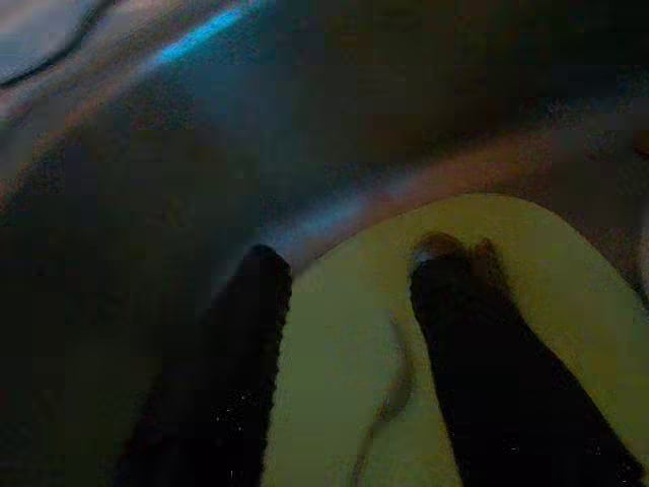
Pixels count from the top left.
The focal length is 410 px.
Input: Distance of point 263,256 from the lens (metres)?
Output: About 0.10 metres from the camera.
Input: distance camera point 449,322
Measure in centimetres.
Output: Maybe 8 centimetres.
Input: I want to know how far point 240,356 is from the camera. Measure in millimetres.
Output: It's about 66 millimetres away.
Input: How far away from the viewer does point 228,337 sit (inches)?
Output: It's 3 inches away.
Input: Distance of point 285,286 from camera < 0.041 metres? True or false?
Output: false
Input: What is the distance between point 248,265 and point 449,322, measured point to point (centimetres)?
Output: My estimate is 4 centimetres.
